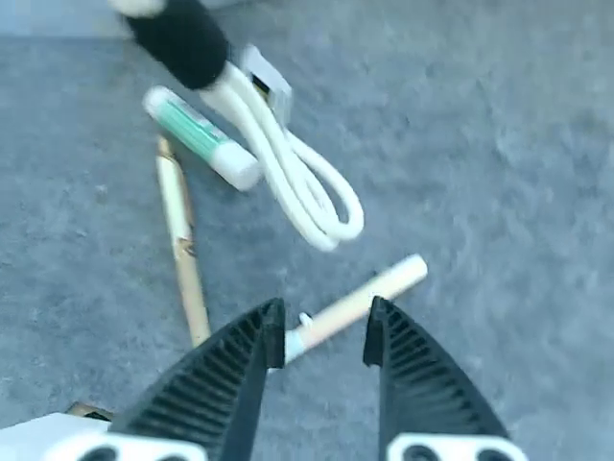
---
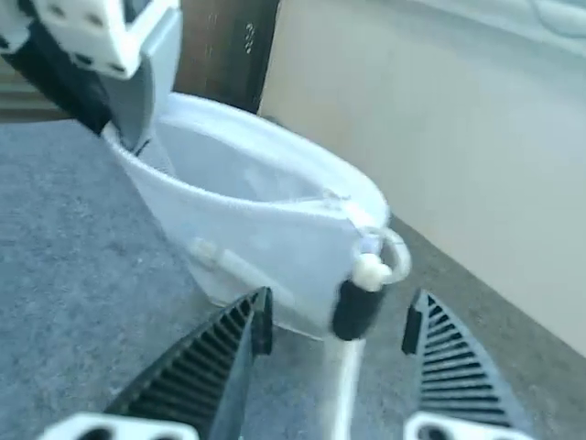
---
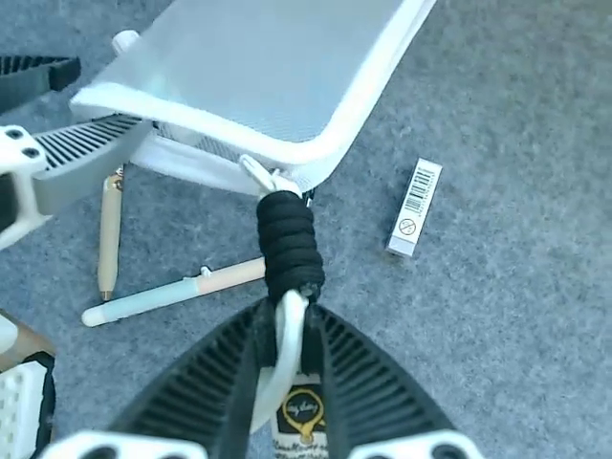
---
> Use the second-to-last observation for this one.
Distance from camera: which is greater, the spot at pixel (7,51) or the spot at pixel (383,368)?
The spot at pixel (383,368).
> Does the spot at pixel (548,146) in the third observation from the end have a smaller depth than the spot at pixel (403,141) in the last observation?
Yes.
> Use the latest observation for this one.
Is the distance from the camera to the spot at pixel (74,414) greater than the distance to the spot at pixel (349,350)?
Yes.
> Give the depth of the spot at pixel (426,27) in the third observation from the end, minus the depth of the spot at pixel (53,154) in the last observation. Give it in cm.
6.9 cm.
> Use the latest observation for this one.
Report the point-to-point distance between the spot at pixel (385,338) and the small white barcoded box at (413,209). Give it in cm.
8.1 cm.
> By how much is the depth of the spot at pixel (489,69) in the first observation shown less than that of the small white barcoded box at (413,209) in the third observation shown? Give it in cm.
4.2 cm.
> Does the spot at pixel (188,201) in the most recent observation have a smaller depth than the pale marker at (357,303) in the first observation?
No.
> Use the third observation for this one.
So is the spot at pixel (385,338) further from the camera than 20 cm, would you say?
Yes.
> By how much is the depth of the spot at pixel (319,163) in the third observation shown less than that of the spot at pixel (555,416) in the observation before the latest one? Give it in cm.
17.2 cm.
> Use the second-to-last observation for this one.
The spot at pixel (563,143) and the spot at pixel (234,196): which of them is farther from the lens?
The spot at pixel (563,143).
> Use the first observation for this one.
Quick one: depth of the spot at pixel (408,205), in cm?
22.0 cm.
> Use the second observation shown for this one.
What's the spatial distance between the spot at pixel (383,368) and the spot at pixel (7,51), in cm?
31.4 cm.
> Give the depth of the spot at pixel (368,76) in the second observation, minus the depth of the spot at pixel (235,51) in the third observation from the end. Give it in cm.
28.2 cm.
